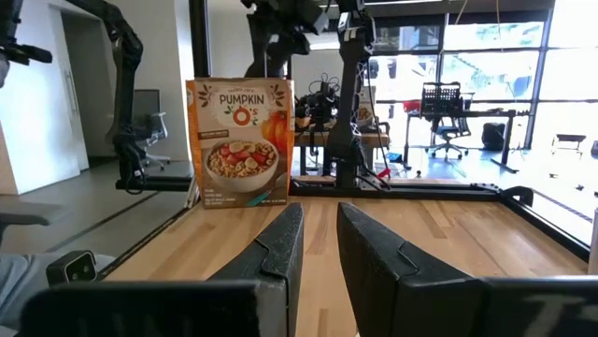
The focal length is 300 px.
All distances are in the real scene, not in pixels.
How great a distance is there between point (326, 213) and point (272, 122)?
23.3 cm

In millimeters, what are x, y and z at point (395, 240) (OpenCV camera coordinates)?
(24, 18, 77)

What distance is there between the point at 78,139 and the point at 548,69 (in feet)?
20.733

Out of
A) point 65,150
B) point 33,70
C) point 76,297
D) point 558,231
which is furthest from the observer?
point 65,150

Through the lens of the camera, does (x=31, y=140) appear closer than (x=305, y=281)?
No

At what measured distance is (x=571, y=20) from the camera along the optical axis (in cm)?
399.7

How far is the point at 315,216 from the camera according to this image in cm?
65.3

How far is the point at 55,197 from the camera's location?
3.062 m

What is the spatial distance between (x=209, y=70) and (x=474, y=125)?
4.585 metres

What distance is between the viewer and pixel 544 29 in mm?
4158

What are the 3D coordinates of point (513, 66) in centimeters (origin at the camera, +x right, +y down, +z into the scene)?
(306.1, -146.0, 430.6)

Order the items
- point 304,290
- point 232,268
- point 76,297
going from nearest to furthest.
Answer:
point 76,297 < point 232,268 < point 304,290

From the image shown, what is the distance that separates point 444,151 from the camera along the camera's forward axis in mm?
4506

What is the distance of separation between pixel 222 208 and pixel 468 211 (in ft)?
1.814

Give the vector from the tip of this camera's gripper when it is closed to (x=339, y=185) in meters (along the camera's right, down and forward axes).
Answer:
(0.094, 0.023, 0.676)

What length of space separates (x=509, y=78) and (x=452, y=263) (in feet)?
16.381

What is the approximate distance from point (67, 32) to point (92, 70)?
499 millimetres

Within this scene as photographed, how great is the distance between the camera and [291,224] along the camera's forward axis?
8.5cm

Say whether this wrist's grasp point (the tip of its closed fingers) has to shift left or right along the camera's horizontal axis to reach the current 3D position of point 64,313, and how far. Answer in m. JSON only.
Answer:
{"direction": "left", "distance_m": 0.037}

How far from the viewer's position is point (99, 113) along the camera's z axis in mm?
3937

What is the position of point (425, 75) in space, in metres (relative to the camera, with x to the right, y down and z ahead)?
(1.835, -1.360, 4.400)

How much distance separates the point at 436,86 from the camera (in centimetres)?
413.1

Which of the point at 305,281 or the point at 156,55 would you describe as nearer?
the point at 305,281

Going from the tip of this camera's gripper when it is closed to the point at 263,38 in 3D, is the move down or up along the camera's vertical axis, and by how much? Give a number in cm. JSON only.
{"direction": "up", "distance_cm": 25.1}

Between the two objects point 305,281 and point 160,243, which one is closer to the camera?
point 305,281

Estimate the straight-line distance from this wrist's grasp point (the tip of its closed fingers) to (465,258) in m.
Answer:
0.467

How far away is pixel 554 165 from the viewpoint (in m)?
4.098
